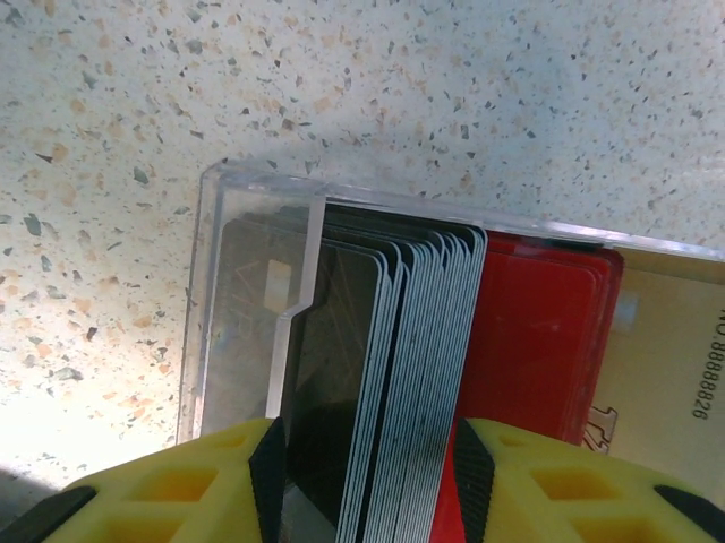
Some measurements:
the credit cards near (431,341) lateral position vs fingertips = right: 0.011 meters
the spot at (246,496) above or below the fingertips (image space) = below
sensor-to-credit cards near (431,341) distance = 0.086 meters
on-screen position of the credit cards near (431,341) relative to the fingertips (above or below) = above
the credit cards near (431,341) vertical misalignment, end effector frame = up: 0.023 meters
